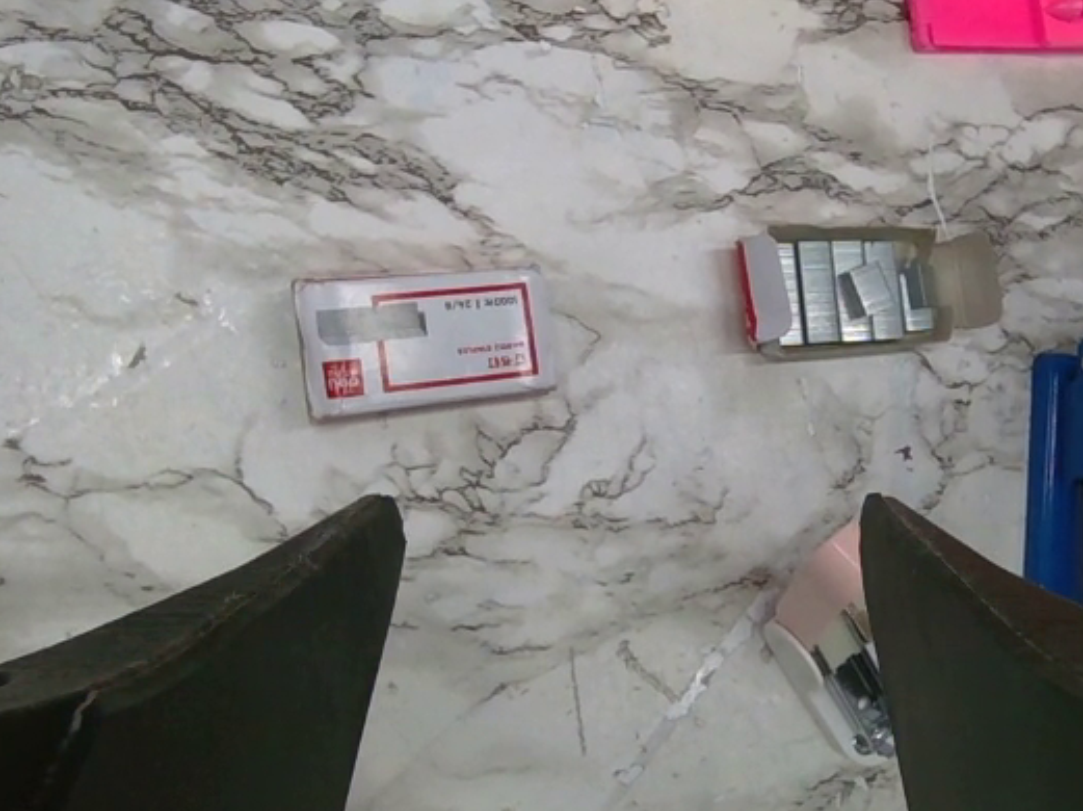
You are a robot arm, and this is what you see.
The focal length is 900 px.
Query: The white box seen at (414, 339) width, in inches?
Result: I'd estimate 1.4in.
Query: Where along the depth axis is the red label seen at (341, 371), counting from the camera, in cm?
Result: 24.1cm from the camera.
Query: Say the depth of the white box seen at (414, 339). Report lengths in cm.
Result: About 24.8cm from the camera.
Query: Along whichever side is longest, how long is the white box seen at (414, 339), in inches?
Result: It measures roughly 2.6in.
